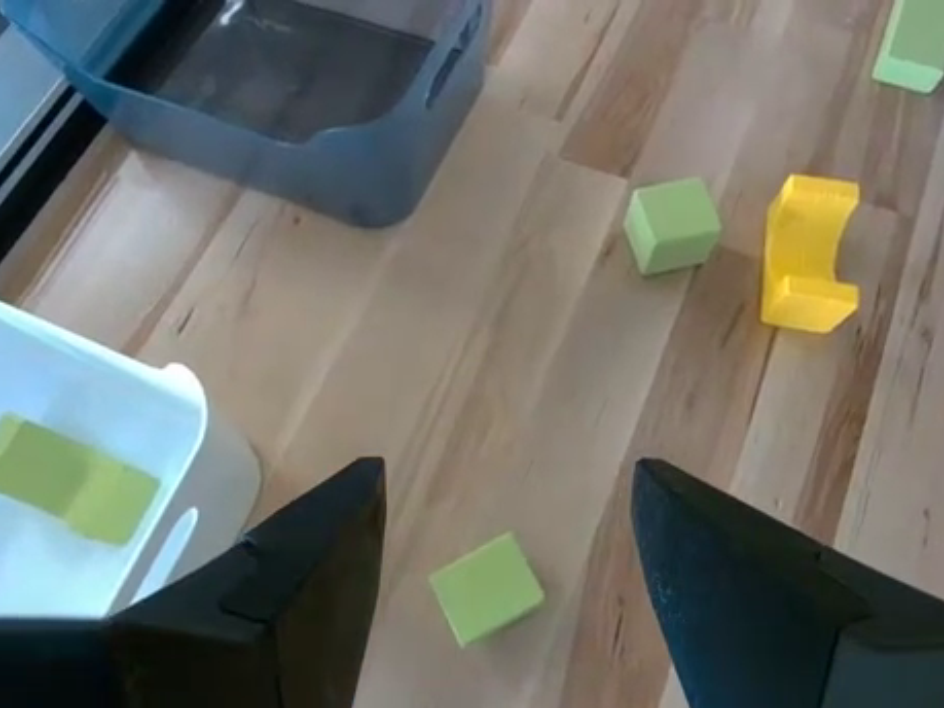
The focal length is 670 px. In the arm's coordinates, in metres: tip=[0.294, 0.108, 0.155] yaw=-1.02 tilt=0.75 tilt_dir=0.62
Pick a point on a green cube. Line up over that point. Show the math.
Green cube: at (486, 589)
Spot straight below the gripper: (516, 583)
Offset right in the picture ≈ -0.012 m
Offset up in the picture ≈ -0.002 m
Picture right, in the arm's axes = (cos(yaw), sin(yaw)) = (cos(-1.02), sin(-1.02)) = (0.523, -0.852)
Picture up, in the arm's axes = (-sin(yaw), cos(yaw)) = (0.852, 0.523)
Move = offset right · picture right + offset up · picture up = -0.012 · (0.523, -0.852) + (-0.002) · (0.852, 0.523) = (-0.008, 0.009) m
Goal = tip + move = (0.294, 0.108) + (-0.008, 0.009) = (0.286, 0.117) m
Distance to move = √((-0.008)² + 0.009²) = 0.012 m
Lined up already (within 0.02 m)? 0.012 < 0.02, so yes
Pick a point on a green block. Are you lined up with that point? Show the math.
Green block: at (60, 474)
Spot straight below the gripper: (516, 583)
Offset right in the picture ≈ -0.185 m
Offset up in the picture ≈ 0.044 m
Picture right, in the arm's axes = (cos(yaw), sin(yaw)) = (cos(-1.02), sin(-1.02)) = (0.523, -0.852)
Picture up, in the arm's axes = (-sin(yaw), cos(yaw)) = (0.852, 0.523)
Move = offset right · picture right + offset up · picture up = -0.185 · (0.523, -0.852) + 0.044 · (0.852, 0.523) = (-0.059, 0.181) m
Goal = tip + move = (0.294, 0.108) + (-0.059, 0.181) = (0.235, 0.289) m
Distance to move = √((-0.059)² + 0.181²) = 0.190 m
Lined up (within 0.02 m)? 0.190 ≥ 0.02, so no
